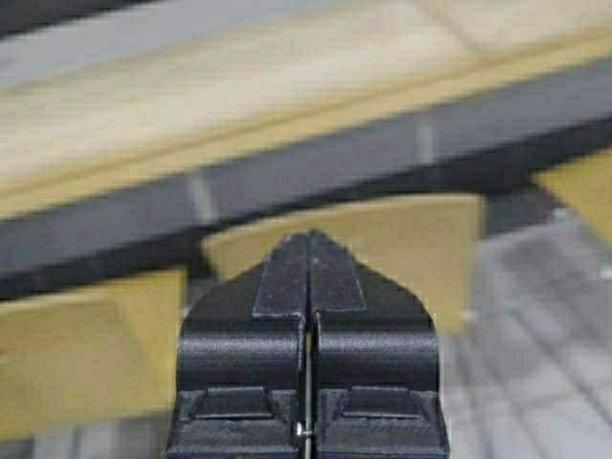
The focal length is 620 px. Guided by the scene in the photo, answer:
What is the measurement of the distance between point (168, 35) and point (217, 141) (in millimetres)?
616

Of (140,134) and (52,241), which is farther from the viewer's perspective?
(52,241)

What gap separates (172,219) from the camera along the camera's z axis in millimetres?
1810

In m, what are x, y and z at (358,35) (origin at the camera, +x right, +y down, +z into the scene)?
(0.063, -0.445, 1.532)

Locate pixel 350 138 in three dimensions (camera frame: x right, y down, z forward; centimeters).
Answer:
(5.1, -22.0, 177.0)

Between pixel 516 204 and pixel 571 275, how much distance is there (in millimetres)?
339

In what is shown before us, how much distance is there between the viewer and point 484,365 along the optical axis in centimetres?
152.9

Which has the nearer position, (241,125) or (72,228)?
(241,125)

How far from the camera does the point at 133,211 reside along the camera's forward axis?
5.884ft

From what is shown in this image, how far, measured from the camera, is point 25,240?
69.73 inches

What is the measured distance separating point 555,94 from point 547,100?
0.094 ft

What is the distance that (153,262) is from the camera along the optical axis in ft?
6.033

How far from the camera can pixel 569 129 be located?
6.254 feet

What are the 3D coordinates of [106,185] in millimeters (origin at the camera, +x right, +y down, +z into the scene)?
(-462, -61, 1262)

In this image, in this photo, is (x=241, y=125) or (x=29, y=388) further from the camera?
(x=241, y=125)

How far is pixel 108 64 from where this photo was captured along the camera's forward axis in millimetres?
1659

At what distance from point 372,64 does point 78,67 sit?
83.4 cm

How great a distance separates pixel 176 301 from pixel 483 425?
2.430ft

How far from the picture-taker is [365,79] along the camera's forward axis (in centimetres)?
132.3

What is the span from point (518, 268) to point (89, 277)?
124.3 centimetres

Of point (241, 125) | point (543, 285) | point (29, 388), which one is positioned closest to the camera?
point (29, 388)

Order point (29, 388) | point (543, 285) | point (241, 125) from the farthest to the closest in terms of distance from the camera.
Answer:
point (543, 285) > point (241, 125) > point (29, 388)

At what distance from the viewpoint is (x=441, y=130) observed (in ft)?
5.897
